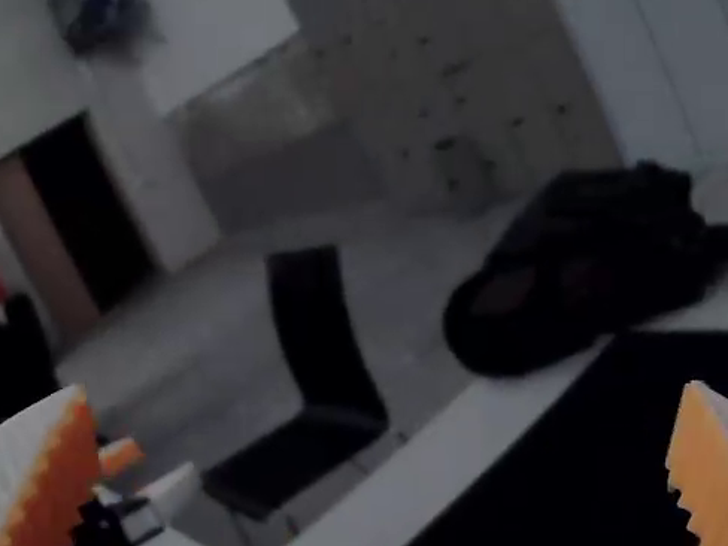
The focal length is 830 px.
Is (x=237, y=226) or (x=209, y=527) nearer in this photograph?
(x=209, y=527)

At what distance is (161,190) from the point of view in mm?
7235

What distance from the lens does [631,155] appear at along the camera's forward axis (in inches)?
165.76

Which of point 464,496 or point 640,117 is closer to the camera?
point 464,496

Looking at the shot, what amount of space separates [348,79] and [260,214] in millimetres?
1959

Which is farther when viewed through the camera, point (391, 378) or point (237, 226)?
point (237, 226)

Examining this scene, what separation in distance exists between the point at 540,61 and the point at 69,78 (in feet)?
13.745

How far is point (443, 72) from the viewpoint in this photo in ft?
15.944

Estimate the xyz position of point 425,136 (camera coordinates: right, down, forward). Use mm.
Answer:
(398, -880, 5274)

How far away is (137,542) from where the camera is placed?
1.283 feet

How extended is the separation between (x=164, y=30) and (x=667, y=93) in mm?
4395

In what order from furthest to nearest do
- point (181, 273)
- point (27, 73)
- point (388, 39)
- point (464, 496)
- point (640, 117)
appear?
point (181, 273) → point (27, 73) → point (388, 39) → point (640, 117) → point (464, 496)

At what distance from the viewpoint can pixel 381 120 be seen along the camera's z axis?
17.947 ft

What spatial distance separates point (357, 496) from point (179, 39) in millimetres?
6053

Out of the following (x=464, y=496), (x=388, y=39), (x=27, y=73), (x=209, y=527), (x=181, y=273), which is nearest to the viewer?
(x=464, y=496)

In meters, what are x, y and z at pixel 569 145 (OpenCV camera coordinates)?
(1.158, -0.722, 4.510)

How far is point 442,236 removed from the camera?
17.251ft

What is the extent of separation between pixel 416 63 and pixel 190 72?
2499 millimetres

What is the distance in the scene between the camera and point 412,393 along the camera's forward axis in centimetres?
336.6

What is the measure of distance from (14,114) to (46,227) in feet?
3.357

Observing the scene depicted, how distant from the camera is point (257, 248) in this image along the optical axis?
7483mm

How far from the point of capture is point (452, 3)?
4.511 metres

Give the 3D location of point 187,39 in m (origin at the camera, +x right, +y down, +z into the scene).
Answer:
(-1.457, -1.922, 6.425)
